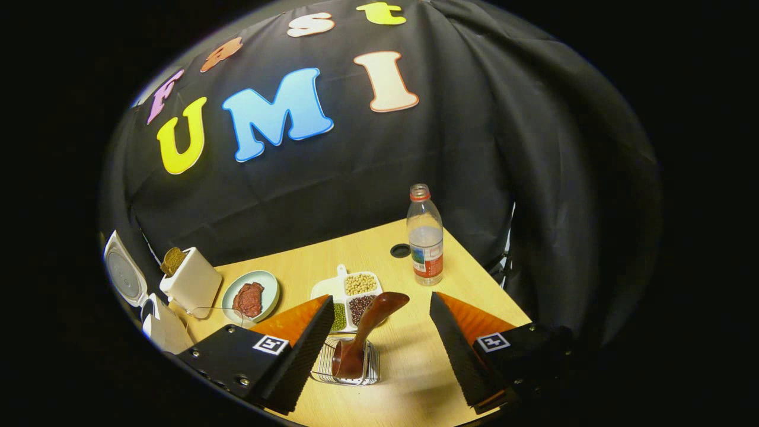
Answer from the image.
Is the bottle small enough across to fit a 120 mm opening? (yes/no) yes
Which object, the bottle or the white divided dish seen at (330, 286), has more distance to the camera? the white divided dish
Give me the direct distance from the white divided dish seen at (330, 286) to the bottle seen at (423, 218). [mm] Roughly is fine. Best guess: 266 mm.
